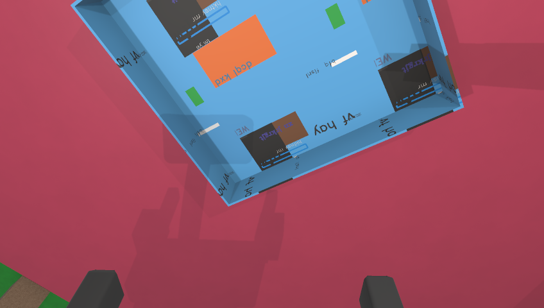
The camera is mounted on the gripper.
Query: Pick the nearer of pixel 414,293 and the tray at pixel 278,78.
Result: It looks like the tray at pixel 278,78 is nearer.
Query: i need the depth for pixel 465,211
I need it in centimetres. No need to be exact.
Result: About 44cm.
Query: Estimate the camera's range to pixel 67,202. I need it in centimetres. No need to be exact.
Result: 48cm.
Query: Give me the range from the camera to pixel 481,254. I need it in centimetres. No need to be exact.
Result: Around 47cm.
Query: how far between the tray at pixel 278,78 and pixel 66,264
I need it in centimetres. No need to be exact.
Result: Best guess: 50cm.
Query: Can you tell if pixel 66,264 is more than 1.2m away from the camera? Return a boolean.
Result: false
